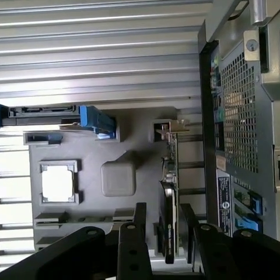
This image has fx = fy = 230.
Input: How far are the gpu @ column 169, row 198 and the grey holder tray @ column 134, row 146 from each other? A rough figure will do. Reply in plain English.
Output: My estimate is 106 mm.
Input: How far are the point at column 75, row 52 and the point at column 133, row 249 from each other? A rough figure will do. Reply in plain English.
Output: My estimate is 319 mm.
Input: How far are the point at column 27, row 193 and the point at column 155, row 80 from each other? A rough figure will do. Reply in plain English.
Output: My estimate is 254 mm.
